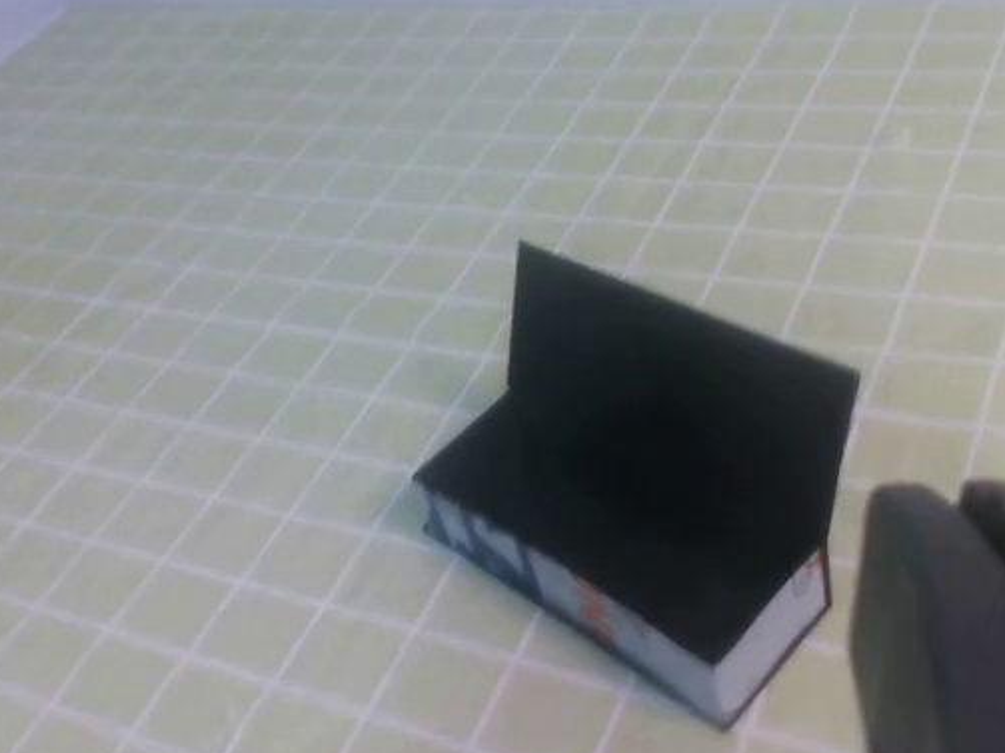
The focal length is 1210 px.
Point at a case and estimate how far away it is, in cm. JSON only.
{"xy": [658, 492], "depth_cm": 48.3}
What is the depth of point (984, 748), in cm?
7.4
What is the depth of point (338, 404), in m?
0.64
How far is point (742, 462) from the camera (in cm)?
45.4
